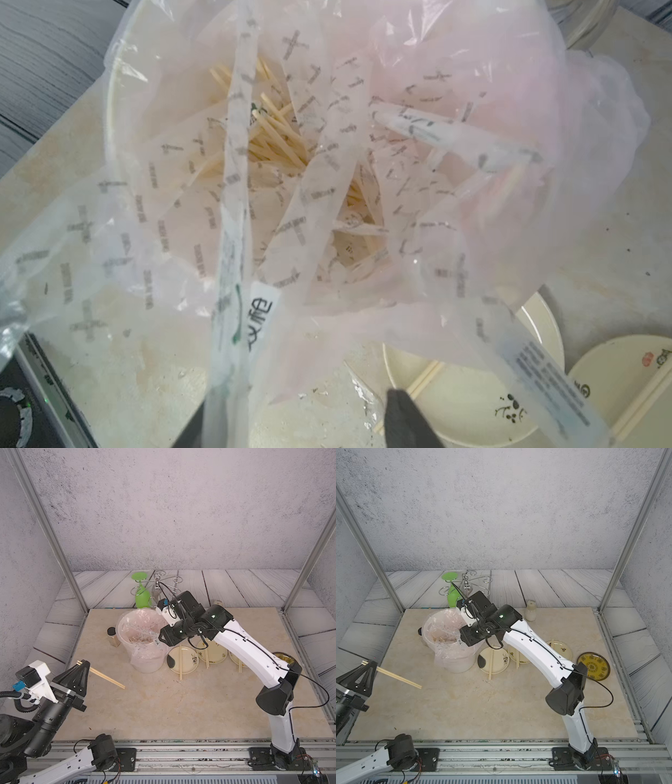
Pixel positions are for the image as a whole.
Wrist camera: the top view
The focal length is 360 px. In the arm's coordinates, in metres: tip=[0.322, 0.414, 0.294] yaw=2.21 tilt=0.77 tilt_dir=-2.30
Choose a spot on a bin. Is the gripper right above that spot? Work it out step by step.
Bin: at (115, 85)
Spot straight below the gripper: (364, 336)
Offset right in the image ≈ -0.093 m
Offset up in the image ≈ 0.111 m
Image right, in the arm's axes = (cos(yaw), sin(yaw)) = (cos(2.21), sin(2.21)) = (-0.597, 0.803)
Image up, in the arm's axes = (-sin(yaw), cos(yaw)) = (-0.803, -0.597)
Move = offset right × image right + offset up × image up = -0.093 × (-0.597, 0.803) + 0.111 × (-0.803, -0.597) = (-0.034, -0.141) m
Goal = tip + move = (0.322, 0.414) + (-0.034, -0.141) = (0.288, 0.273) m
Distance to move = √((-0.034)² + (-0.141)²) = 0.145 m
Lined up (within 0.02 m)? 0.145 ≥ 0.02, so no
